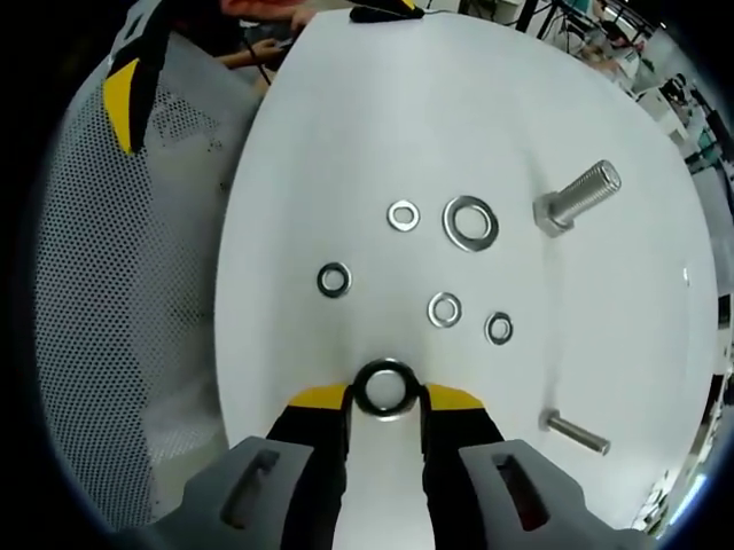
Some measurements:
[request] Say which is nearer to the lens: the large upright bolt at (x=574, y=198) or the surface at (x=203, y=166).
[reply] the large upright bolt at (x=574, y=198)
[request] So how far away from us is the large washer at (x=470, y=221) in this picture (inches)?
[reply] 5.4 inches
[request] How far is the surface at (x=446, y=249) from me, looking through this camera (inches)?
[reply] 5.3 inches
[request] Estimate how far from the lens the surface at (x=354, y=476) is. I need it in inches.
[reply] 4.5 inches
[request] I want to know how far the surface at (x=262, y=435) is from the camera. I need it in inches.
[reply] 4.7 inches
